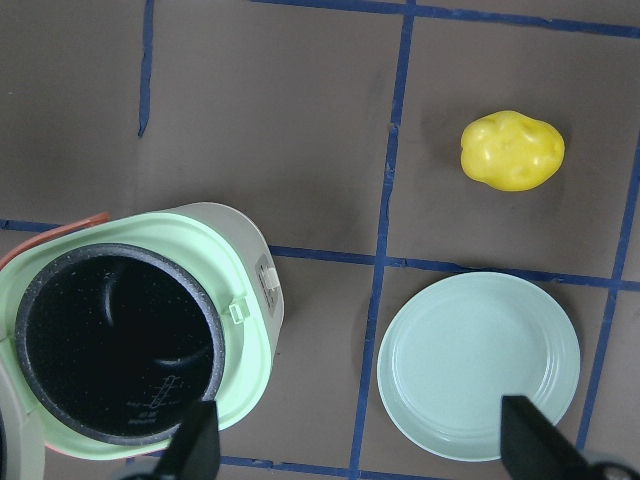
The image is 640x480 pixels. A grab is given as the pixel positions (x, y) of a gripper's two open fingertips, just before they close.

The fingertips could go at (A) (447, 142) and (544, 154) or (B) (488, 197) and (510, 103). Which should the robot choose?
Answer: B

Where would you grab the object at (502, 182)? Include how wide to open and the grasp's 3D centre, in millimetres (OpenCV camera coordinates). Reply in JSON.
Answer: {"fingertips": [[485, 197], [525, 105]], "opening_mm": 89, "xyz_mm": [169, -81, 431]}

